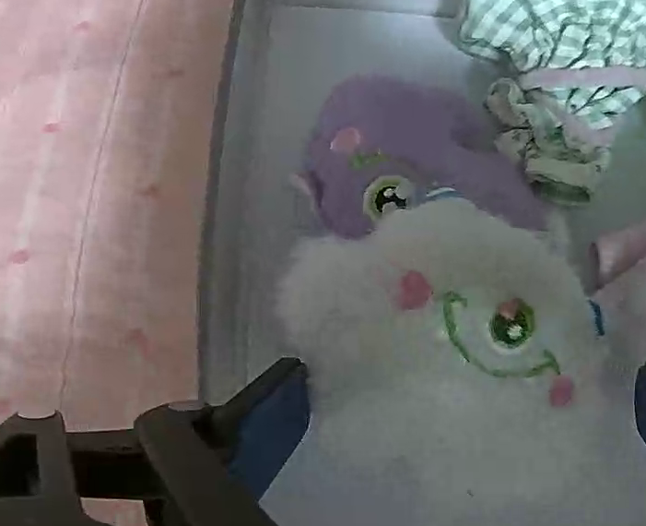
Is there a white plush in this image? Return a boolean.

True

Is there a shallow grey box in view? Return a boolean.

True

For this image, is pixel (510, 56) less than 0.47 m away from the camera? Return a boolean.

True

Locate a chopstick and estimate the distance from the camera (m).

I can't see the chopstick here.

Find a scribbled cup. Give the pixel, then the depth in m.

No scribbled cup in view, so I can't say.

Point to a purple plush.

(389, 158)

